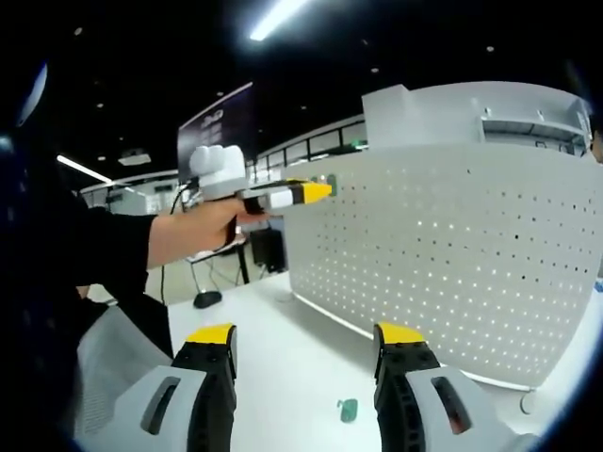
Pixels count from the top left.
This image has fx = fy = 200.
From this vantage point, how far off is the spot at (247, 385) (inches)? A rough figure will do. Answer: roughly 10 inches
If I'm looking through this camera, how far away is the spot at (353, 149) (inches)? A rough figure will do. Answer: roughly 149 inches
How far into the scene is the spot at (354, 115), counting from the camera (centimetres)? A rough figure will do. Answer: roughly 333 centimetres
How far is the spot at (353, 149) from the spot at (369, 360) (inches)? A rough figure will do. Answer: roughly 162 inches
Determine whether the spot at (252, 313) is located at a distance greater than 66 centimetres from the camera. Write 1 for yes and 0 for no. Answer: 0
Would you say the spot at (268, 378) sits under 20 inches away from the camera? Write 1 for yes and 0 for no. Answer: 1
